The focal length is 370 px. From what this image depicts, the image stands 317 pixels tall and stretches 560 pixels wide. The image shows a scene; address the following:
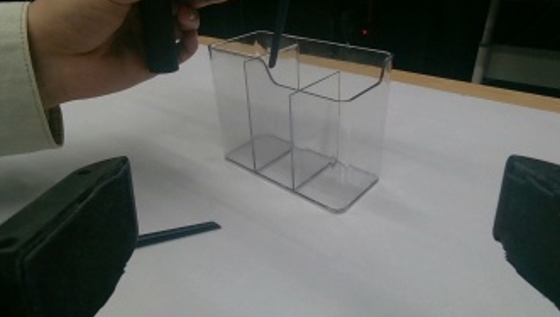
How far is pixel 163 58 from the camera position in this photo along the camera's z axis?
282mm

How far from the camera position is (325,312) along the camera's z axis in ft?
0.643

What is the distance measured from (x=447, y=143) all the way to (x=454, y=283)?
165 millimetres

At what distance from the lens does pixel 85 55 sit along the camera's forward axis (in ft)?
0.873

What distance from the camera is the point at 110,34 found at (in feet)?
0.852

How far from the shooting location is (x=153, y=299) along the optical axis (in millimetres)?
208

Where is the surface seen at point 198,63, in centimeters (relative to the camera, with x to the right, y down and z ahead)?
(-13.0, -15.3, 58.6)

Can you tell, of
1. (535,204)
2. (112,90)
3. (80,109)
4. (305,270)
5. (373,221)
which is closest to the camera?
(535,204)

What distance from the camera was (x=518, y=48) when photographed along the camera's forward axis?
1.498 m

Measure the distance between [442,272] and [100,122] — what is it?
371mm

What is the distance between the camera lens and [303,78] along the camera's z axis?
30.4 centimetres

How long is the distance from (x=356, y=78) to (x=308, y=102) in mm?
57

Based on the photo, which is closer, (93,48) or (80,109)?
(93,48)

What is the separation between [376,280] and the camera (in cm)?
21.2

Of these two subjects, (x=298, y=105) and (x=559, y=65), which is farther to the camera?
(x=559, y=65)

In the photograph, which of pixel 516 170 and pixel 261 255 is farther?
pixel 261 255

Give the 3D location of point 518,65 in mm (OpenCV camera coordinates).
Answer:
(995, -388, 1508)

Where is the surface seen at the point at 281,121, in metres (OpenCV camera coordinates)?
(0.001, -0.026, 0.256)

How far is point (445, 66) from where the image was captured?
184.5 cm

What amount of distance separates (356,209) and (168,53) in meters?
0.184

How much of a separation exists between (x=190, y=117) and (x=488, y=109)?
32.6 cm

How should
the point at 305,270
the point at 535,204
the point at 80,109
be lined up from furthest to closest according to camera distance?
the point at 80,109 > the point at 305,270 > the point at 535,204

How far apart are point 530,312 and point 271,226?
153 mm
